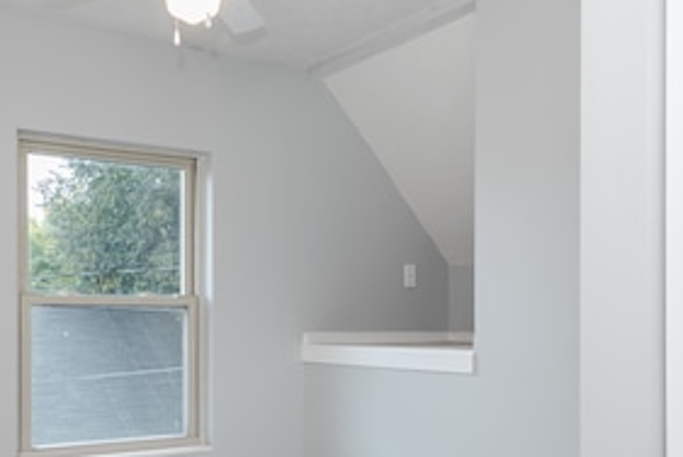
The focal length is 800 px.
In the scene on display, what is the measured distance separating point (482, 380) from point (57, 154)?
1.87 meters

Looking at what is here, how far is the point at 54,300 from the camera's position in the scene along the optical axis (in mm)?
3071

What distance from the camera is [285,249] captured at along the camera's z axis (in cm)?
367

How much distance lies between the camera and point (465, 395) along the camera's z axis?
2998mm

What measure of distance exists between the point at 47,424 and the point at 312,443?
1222 millimetres

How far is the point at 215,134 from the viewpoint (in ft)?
11.5

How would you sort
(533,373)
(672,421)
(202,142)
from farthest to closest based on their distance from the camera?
(202,142) > (533,373) > (672,421)

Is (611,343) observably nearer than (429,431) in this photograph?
Yes

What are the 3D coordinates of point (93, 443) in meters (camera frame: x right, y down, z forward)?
(-1.02, 0.89, 3.13)

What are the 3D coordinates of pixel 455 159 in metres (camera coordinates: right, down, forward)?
(0.48, -0.29, 3.76)

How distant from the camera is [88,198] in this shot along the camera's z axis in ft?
10.7

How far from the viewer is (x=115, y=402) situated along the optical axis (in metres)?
3.22

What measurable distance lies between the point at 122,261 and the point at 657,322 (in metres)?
2.20

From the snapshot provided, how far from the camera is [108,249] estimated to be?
3278 millimetres

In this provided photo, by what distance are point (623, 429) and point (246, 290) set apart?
2.03m

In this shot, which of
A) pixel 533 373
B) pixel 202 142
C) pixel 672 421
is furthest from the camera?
pixel 202 142

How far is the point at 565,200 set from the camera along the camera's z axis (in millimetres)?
2809

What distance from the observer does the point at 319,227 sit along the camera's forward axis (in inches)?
149

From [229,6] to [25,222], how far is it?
1.16m

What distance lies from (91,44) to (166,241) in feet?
2.83

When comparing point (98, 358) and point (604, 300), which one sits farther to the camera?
point (98, 358)

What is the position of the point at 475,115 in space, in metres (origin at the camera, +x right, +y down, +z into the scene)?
(0.50, -0.43, 3.38)

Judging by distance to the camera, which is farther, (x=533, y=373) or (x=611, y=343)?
(x=533, y=373)
